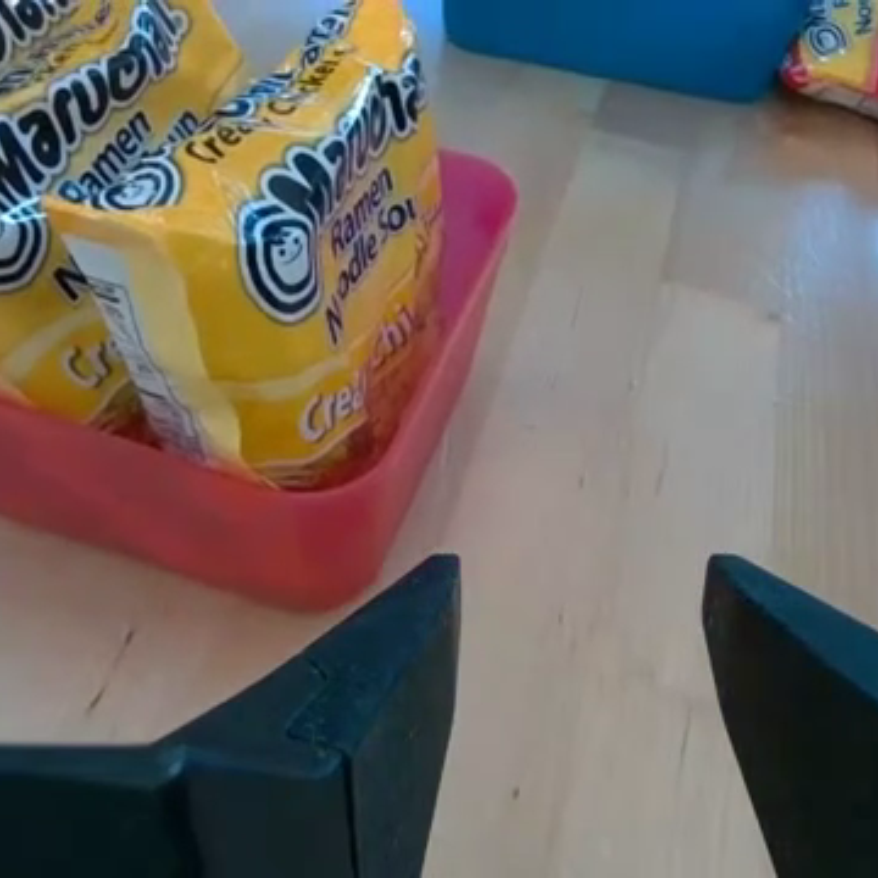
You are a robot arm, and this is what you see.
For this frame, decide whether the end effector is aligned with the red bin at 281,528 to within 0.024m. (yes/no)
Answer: no
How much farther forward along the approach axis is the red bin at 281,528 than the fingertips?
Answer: 0.052m
